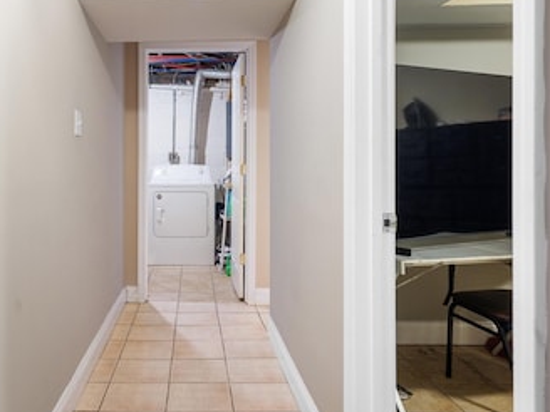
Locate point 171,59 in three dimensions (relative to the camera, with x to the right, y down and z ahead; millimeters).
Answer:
(-1241, -1751, 5377)

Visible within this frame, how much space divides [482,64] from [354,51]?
6.13 feet

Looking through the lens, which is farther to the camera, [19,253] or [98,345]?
[98,345]

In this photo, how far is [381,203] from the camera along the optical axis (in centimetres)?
154

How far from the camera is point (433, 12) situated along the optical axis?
271 centimetres

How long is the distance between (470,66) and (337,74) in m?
1.72

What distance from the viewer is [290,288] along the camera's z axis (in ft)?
8.44

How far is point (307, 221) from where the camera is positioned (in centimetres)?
216

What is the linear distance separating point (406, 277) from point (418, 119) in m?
0.93

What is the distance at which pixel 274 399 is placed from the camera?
237 cm

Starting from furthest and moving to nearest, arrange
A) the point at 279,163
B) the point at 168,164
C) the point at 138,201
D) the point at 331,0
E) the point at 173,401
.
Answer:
the point at 168,164
the point at 138,201
the point at 279,163
the point at 173,401
the point at 331,0

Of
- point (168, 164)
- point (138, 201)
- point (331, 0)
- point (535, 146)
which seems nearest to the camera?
point (535, 146)

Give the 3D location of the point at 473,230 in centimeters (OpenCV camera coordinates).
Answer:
(99, 12, 271)

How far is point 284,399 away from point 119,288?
1.67m

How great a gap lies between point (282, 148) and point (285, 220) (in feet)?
1.35

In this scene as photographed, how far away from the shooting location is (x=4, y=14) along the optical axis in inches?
50.1

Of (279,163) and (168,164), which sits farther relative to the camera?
(168,164)

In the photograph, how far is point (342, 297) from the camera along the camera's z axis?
5.52 feet

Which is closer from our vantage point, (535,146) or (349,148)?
(535,146)

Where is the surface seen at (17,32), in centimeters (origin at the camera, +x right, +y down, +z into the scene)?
(-84, -57, 138)

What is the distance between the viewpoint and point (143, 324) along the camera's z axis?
10.8 feet

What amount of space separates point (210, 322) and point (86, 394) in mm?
1261

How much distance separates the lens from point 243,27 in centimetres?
276
